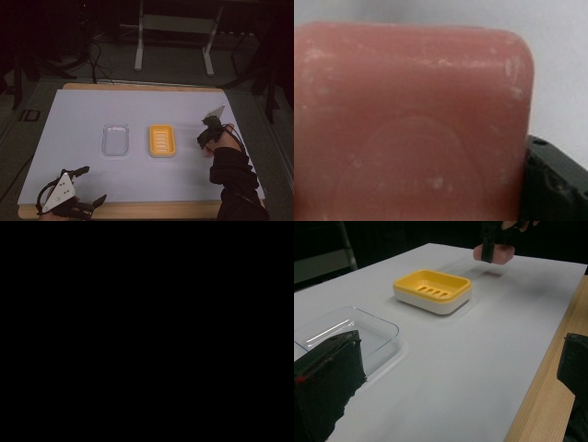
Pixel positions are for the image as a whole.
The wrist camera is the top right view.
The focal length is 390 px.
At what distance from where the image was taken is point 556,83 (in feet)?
0.53

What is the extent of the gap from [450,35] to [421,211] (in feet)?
0.12

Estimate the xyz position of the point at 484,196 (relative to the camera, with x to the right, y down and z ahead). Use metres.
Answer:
(0.008, 0.017, 0.081)

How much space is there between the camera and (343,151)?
2.85 inches

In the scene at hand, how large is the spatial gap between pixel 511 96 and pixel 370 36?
0.03 m

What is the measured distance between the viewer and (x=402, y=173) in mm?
75

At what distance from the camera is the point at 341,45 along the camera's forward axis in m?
0.07

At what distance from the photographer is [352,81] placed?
2.79 inches

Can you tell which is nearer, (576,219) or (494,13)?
(576,219)

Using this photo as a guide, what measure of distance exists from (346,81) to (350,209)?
25mm

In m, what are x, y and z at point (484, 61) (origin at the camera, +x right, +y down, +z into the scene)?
(0.008, -0.009, 0.079)

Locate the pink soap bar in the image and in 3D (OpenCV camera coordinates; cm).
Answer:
(407, 203), at (-0.7, 1.8, 7.6)

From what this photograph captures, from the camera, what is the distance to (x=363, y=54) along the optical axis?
7.2 cm

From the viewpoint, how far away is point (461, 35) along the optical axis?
0.08m

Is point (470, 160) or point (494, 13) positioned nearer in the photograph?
point (470, 160)

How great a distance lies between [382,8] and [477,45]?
6.7 cm

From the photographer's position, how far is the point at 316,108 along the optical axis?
0.07 m

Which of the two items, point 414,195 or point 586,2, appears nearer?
point 414,195
